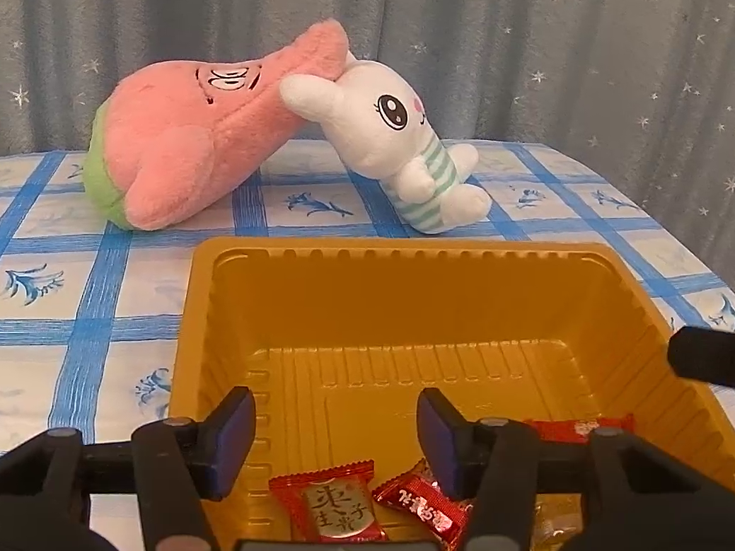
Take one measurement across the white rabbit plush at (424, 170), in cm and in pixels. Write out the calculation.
True size ≈ 15.9 cm
Edges: (330, 80), (478, 221)
Size in the image = √((478 − 330)² + (221 − 80)²) = 204 px
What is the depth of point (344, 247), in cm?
29.9
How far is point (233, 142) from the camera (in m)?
0.39
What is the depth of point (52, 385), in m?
0.28
